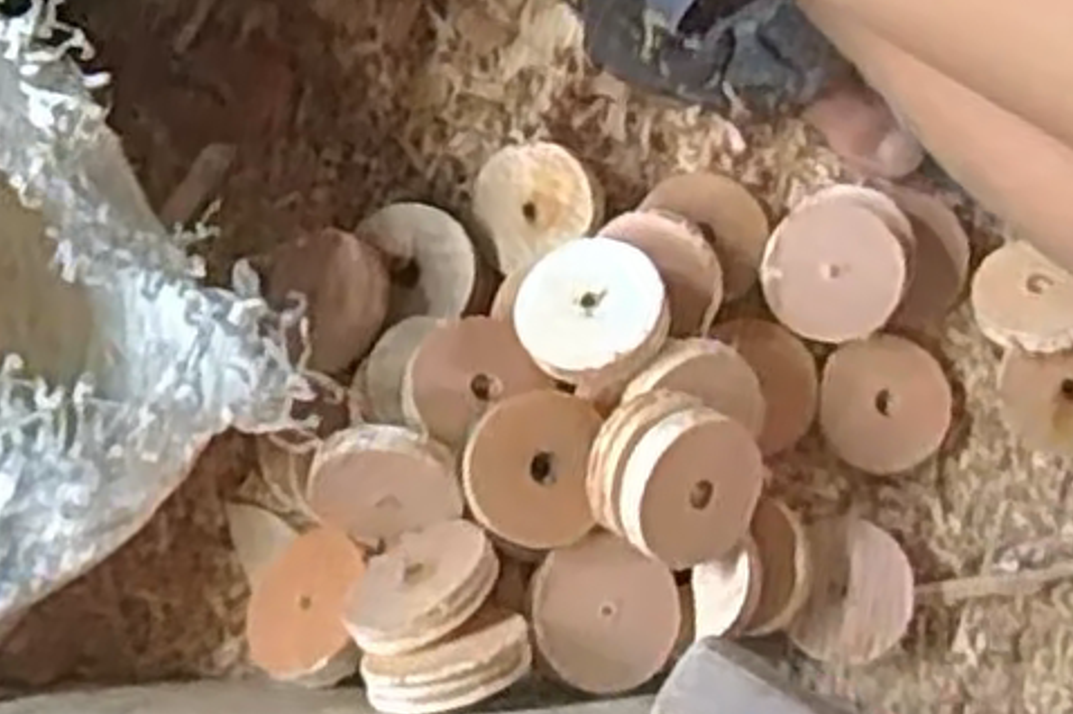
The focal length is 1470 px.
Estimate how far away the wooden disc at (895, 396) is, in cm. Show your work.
Edge pixels: (887, 333), (887, 477)
Actual size ≈ 5.4 cm
Apparent size = 477 − 333 = 144 px
Depth = focal length × actual size / apparent size = 1470 × 5.4 / 144 = 55.1 cm
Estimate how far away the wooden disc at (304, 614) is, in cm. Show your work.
Edge pixels: (308, 526), (308, 683)
Actual size ≈ 5.4 cm
Apparent size = 683 − 526 = 157 px
Depth = focal length × actual size / apparent size = 1470 × 5.4 / 157 = 50.6 cm
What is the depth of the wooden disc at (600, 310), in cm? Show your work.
Edge pixels: (511, 311), (669, 311)
Actual size ≈ 5.4 cm
Apparent size = 669 − 511 = 158 px
Depth = focal length × actual size / apparent size = 1470 × 5.4 / 158 = 50.2 cm
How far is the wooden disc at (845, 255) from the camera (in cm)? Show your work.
Edge pixels: (836, 185), (836, 345)
Actual size ≈ 5.9 cm
Apparent size = 345 − 185 = 160 px
Depth = focal length × actual size / apparent size = 1470 × 5.9 / 160 = 54.2 cm
